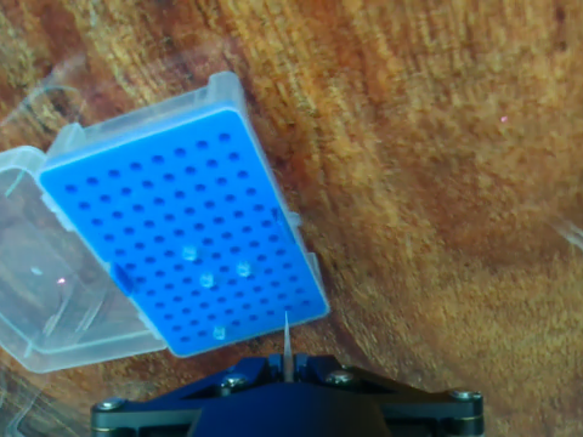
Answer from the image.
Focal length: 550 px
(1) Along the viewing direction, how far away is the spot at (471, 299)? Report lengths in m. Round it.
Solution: The depth is 0.32 m.
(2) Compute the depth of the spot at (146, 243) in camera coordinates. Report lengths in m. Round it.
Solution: I'd estimate 0.23 m.
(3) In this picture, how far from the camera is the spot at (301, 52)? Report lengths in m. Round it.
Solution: It's roughly 0.22 m from the lens.
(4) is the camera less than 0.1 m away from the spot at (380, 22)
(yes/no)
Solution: No
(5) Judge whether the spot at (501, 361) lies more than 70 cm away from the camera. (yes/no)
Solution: No
